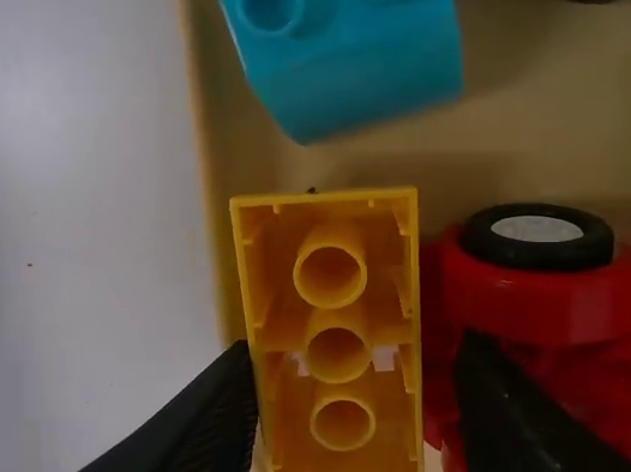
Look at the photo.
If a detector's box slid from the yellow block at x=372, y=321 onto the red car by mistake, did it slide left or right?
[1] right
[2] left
1
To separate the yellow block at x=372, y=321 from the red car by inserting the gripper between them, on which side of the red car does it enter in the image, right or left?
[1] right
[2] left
2
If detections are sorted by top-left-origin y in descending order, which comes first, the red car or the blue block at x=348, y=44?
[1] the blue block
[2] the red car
2
